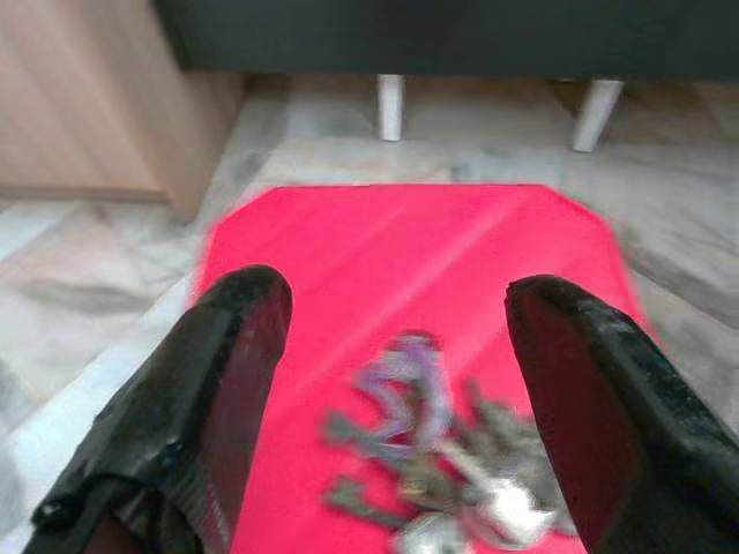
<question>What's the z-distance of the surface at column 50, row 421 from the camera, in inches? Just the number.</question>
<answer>27.0</answer>
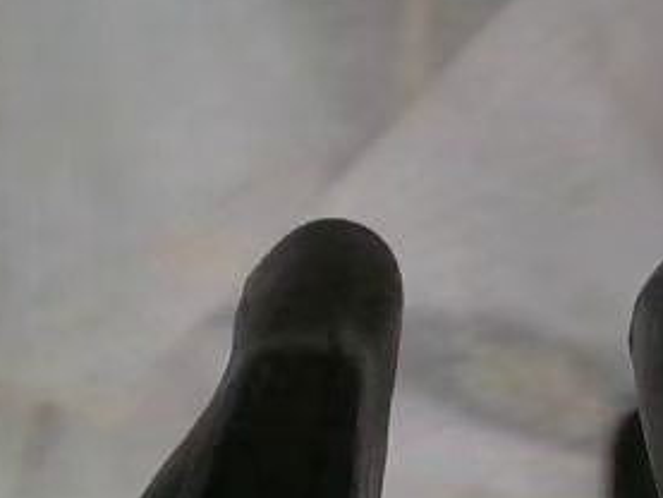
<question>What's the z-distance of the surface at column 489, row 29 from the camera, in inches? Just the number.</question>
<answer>25.8</answer>
